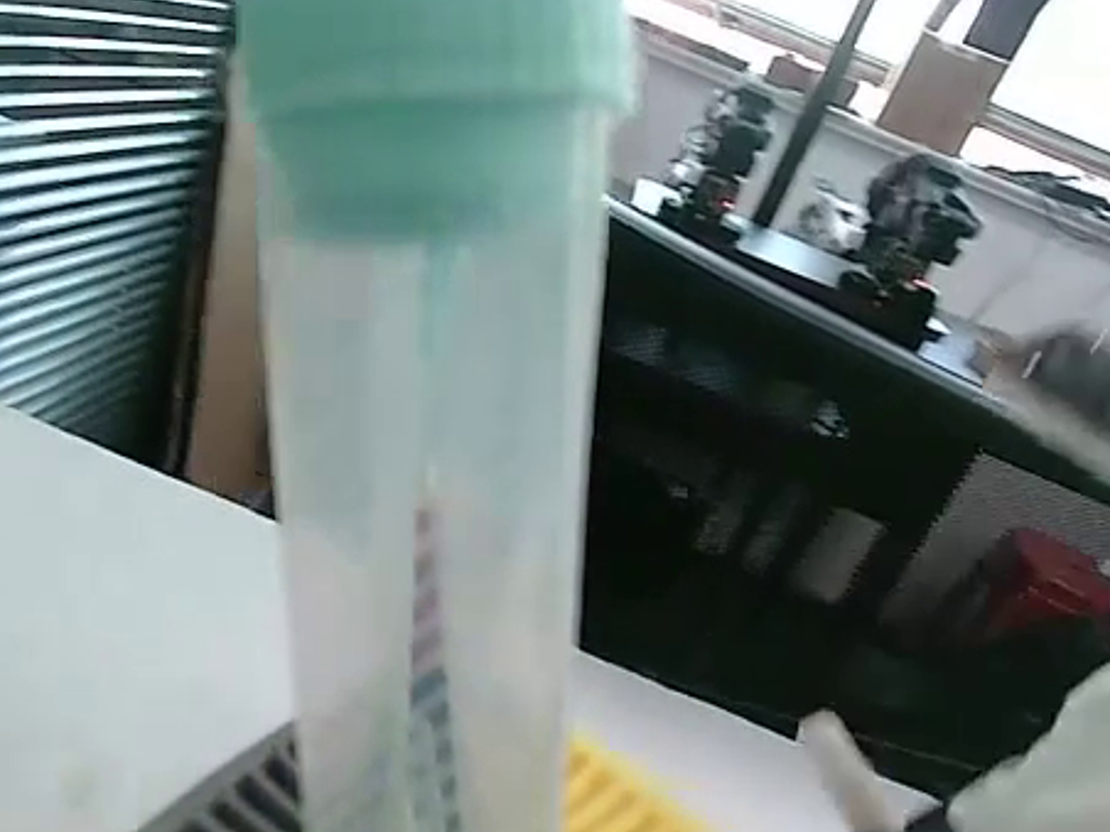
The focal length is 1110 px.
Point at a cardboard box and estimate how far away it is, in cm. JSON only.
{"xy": [944, 89], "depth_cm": 190.9}
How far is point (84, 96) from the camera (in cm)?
93.9
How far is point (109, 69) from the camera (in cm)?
95.6
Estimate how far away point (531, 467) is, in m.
0.112
